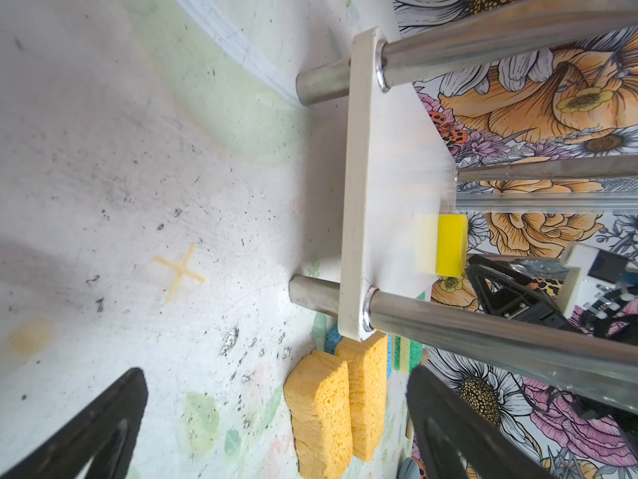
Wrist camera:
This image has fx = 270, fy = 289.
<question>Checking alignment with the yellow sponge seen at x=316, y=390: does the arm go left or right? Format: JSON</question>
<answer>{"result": "right"}</answer>
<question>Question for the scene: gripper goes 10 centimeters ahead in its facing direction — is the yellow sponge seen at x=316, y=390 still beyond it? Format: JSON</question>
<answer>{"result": false}</answer>
